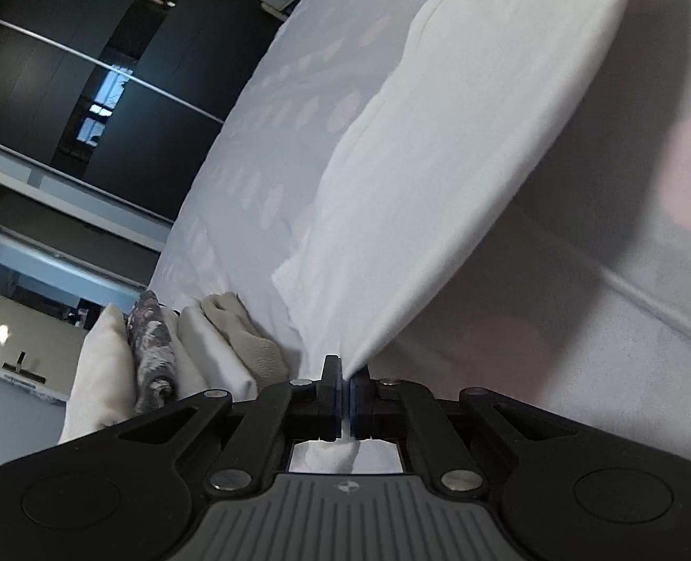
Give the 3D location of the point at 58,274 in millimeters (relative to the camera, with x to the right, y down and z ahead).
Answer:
(-2630, -47, 2953)

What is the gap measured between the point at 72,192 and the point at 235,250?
1975mm

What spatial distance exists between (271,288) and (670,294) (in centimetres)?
41.6

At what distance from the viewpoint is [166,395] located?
0.913ft

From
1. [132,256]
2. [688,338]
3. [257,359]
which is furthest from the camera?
[132,256]

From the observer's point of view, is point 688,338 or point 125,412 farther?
point 125,412

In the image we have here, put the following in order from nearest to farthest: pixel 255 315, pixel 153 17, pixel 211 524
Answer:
pixel 211 524 → pixel 255 315 → pixel 153 17

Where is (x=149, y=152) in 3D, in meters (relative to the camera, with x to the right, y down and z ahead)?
(-1.184, -0.771, 2.095)

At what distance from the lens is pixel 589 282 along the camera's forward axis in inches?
6.65

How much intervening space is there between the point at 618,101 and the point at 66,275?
12.830ft

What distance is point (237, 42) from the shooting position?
202.2 centimetres

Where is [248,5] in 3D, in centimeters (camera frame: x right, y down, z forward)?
(-59.6, -168.2, 195.0)

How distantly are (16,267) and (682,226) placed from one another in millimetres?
4094

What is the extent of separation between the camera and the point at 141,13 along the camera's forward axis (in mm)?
1715

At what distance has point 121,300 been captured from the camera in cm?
332.8

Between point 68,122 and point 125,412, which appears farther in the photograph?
point 68,122

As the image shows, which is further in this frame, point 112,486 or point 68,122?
point 68,122

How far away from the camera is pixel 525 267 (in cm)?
20.4

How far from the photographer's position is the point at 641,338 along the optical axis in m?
0.138

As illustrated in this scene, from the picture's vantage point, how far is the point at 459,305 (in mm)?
233

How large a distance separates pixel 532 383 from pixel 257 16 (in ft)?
8.349

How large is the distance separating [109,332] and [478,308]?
1.274 ft

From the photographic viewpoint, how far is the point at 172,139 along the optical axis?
2.127 meters
